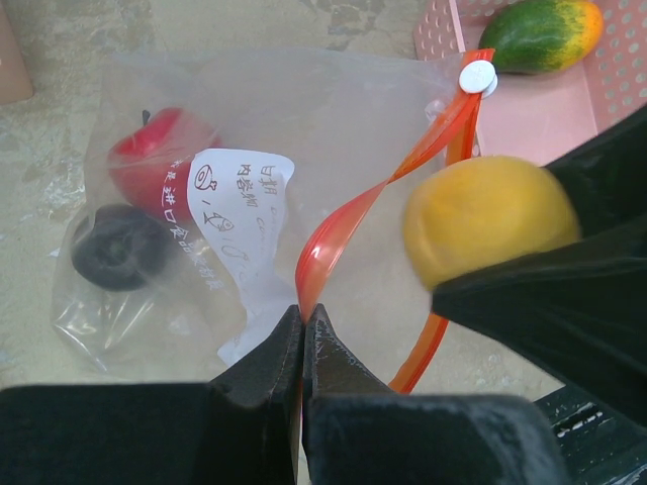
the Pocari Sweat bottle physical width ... not in frame
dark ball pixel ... <117, 247>
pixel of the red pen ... no red pen visible
